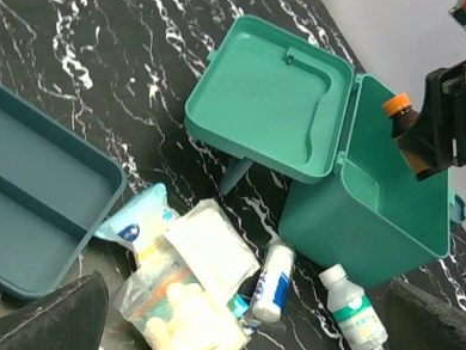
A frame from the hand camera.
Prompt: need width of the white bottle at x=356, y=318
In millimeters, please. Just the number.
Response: 42

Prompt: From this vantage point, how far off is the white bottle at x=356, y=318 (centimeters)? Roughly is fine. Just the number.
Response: 51

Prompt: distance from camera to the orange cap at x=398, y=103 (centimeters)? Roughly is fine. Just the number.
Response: 53

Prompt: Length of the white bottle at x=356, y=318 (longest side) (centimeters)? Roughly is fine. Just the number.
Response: 10

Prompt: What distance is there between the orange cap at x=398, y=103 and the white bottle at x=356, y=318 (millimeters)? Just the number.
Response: 246

